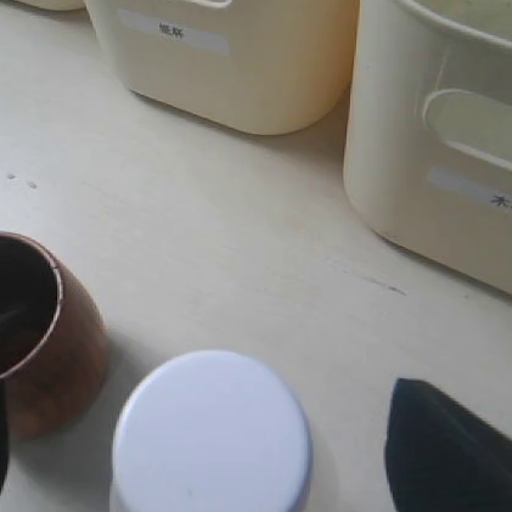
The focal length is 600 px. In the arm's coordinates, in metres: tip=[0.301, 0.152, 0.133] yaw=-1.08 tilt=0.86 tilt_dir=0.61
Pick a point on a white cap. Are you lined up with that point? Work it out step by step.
White cap: at (214, 450)
Where the gripper would land if lowered straight down: (201, 418)
Gap right in the picture: about 0.003 m
Gap up in the picture: about -0.007 m
Picture right, in the arm's axes = (cos(yaw), sin(yaw)) = (cos(-1.08), sin(-1.08)) = (0.471, -0.882)
Picture up, in the arm's axes = (-sin(yaw), cos(yaw)) = (0.882, 0.471)
Move = gap right * picture right + gap up * picture up = 0.003 * (0.471, -0.882) + (-0.007) * (0.882, 0.471) = (-0.005, -0.006) m
Goal = tip + move = (0.301, 0.152) + (-0.005, -0.006) = (0.296, 0.146) m
Length of the move = sqrt((-0.005)^2 + (-0.006)^2) = 0.008 m
Lined up (within 0.02 m)? 0.008 < 0.02, so yes
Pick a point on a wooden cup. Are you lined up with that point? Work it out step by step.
Wooden cup: at (0, 327)
Where the gripper would land if lowered straight down: (201, 418)
Gap right in the picture: about -0.106 m
Gap up in the picture: about 0.073 m
Picture right, in the arm's axes = (cos(yaw), sin(yaw)) = (cos(-1.08), sin(-1.08)) = (0.471, -0.882)
Picture up, in the arm's axes = (-sin(yaw), cos(yaw)) = (0.882, 0.471)
Move = gap right * picture right + gap up * picture up = -0.106 * (0.471, -0.882) + 0.073 * (0.882, 0.471) = (0.014, 0.128) m
Goal = tip + move = (0.301, 0.152) + (0.014, 0.128) = (0.315, 0.280) m
Length of the move = sqrt(0.014^2 + 0.128^2) = 0.129 m
Lined up (within 0.02 m)? 0.129 >= 0.02, so no
